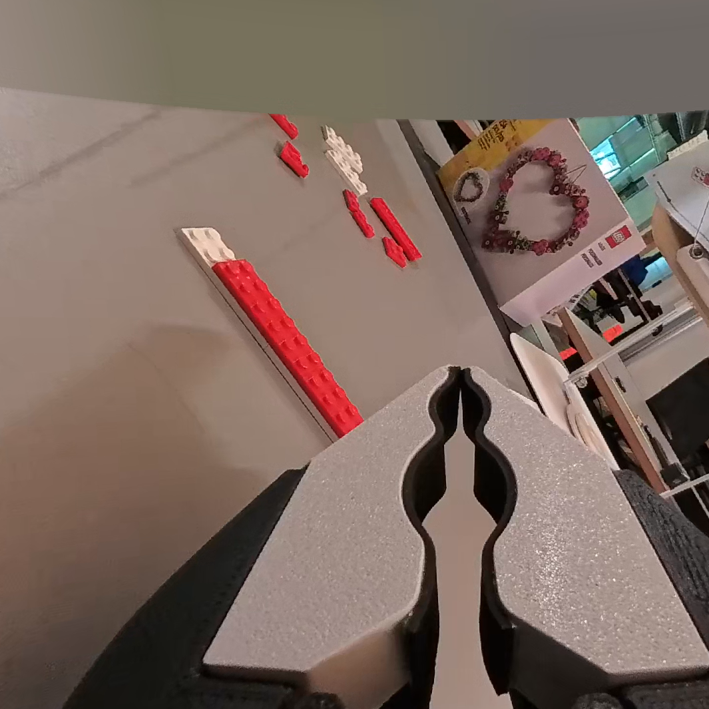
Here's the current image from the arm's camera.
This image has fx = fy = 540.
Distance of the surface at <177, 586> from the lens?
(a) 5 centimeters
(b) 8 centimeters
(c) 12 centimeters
(b) 8 centimeters
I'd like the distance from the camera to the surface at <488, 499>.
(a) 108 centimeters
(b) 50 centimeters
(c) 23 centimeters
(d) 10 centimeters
(d) 10 centimeters
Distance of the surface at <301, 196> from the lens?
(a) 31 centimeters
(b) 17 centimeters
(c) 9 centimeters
(a) 31 centimeters
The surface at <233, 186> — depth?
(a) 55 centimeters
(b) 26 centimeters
(b) 26 centimeters
